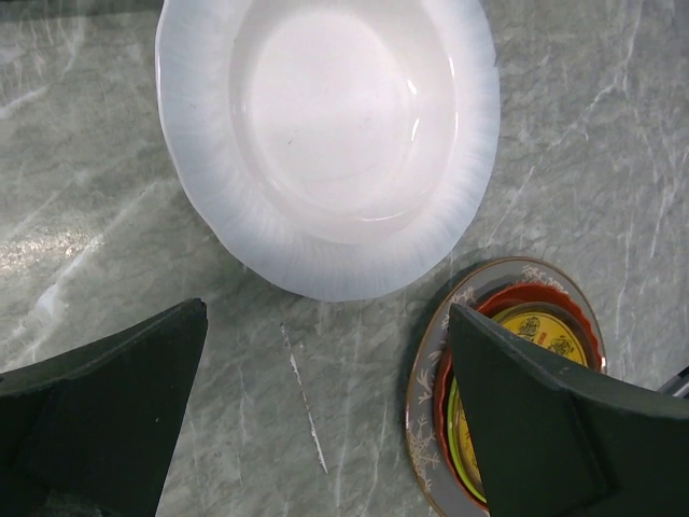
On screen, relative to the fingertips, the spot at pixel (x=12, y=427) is lower.
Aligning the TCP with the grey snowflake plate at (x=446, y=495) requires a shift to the right.
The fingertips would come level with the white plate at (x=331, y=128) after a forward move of 0.136 m.
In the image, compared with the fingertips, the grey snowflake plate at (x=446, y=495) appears lower.
